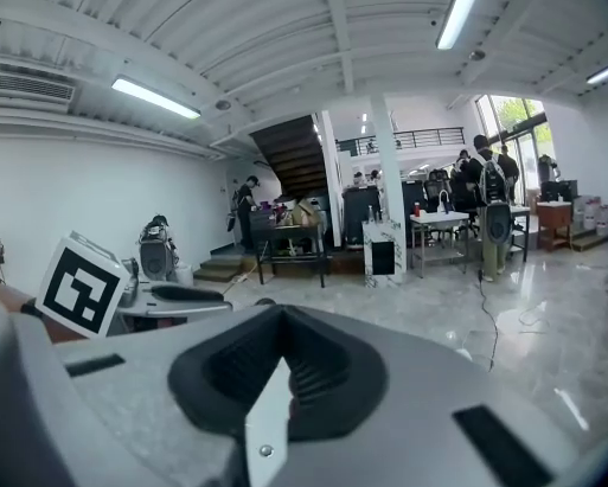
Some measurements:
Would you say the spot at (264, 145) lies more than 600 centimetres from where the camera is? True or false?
false
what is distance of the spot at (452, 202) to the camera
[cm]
around 243.7 centimetres
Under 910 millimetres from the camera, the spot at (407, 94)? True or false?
false
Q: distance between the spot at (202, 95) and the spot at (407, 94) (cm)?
around 294.8 centimetres
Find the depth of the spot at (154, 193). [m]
around 2.418 metres
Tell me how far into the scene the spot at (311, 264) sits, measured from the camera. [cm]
around 295.3 centimetres
